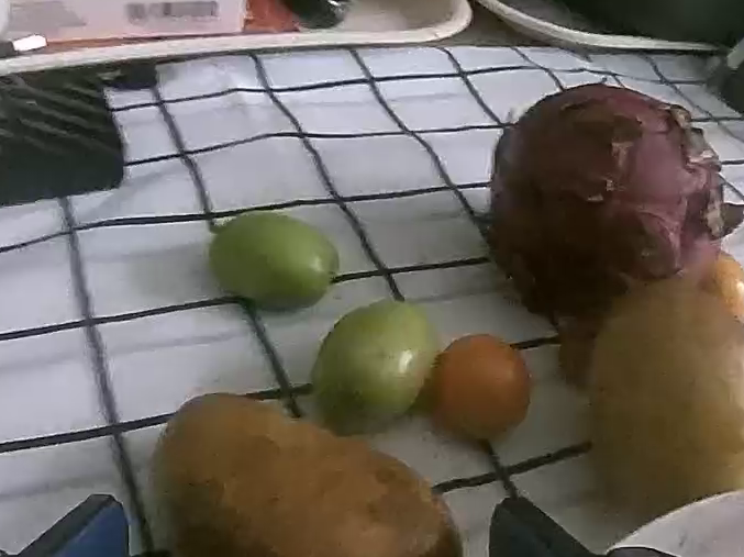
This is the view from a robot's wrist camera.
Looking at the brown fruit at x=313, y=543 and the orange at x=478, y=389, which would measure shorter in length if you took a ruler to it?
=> The orange
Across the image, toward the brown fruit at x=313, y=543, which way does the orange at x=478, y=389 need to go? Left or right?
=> Left
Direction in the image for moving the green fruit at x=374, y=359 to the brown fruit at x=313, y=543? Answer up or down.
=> Down
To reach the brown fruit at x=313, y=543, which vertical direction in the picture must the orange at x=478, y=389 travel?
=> Down
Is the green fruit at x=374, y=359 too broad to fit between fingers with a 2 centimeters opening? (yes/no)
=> Yes
